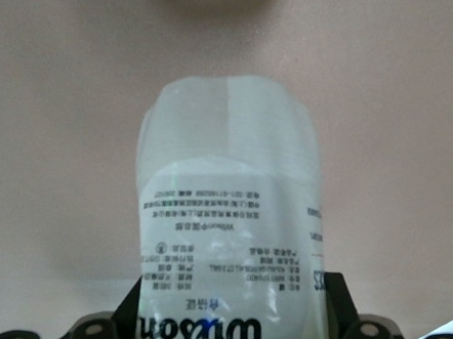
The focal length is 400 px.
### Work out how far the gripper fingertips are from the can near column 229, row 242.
54 mm.

